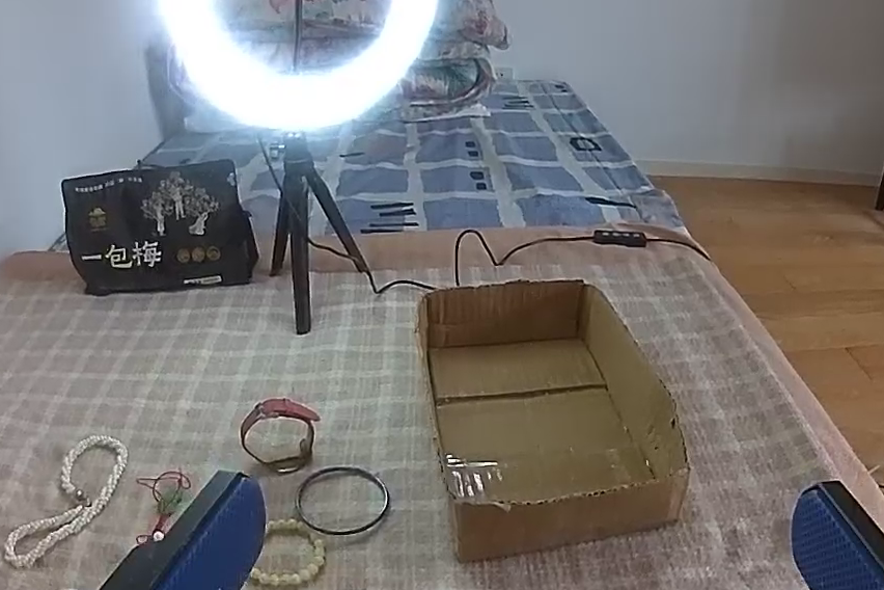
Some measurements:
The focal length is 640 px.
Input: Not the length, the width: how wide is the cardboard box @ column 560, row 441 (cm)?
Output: 19.2
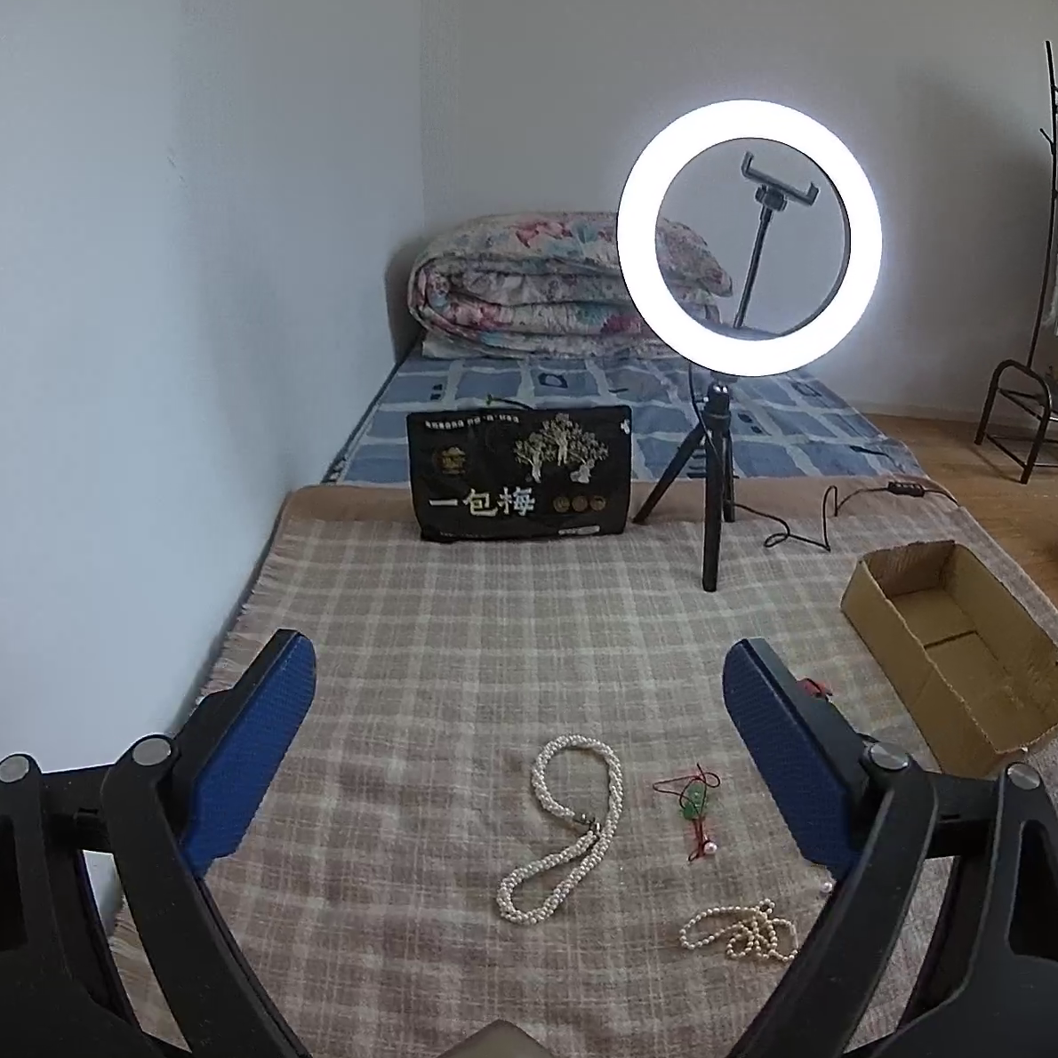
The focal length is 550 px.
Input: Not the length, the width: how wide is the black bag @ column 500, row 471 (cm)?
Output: 14.1
